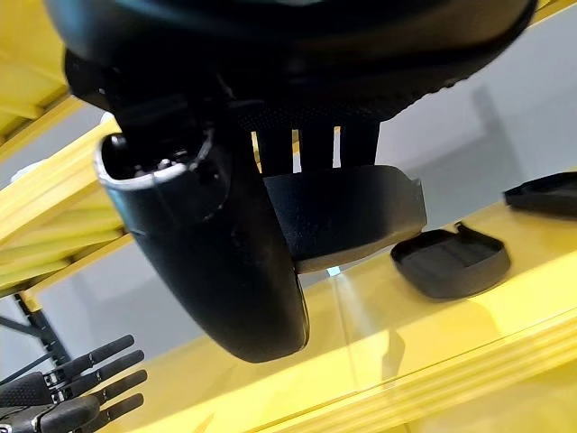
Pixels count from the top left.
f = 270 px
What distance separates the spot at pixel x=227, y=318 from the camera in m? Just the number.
0.073
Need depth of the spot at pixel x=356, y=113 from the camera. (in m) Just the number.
0.059
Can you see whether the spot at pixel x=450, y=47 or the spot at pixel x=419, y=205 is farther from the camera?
spot at pixel x=419, y=205
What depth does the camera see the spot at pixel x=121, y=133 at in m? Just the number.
0.057
